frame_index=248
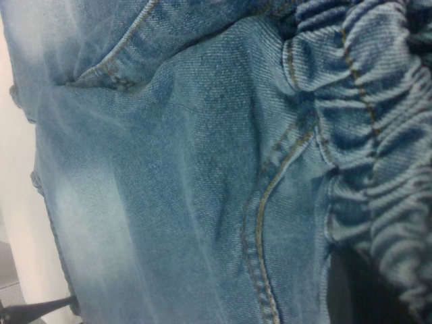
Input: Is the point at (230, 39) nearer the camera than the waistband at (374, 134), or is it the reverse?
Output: waistband at (374, 134)
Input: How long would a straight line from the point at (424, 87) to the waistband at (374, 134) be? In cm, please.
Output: 1.9
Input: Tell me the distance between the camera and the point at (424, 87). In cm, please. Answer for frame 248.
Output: 11.4
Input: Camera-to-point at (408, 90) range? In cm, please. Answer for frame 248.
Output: 11.6
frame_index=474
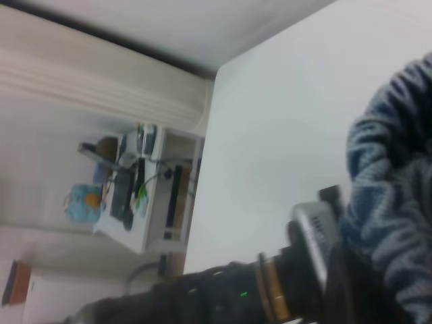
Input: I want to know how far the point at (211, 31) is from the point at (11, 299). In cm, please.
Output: 238.2
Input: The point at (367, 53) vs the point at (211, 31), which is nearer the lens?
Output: point at (367, 53)
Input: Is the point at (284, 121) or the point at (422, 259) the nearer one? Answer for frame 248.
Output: point at (422, 259)
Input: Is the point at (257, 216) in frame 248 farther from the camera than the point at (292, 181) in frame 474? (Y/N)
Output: N.
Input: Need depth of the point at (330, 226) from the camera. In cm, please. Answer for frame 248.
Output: 13.8
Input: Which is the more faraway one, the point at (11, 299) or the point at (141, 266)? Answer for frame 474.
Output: point at (141, 266)
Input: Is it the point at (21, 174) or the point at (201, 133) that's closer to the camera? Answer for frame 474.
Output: point at (201, 133)
